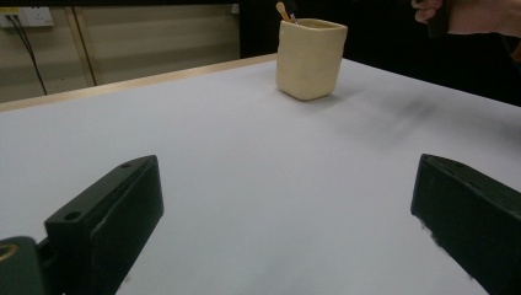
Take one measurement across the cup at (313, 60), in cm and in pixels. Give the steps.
True size ≈ 9.8 cm
Edges: (278, 53), (340, 66)
Size in the image = √((340 − 278)² + (66 − 53)²) = 63 px
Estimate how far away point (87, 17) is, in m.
1.223
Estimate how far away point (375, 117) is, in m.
0.396
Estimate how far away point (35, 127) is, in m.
0.315
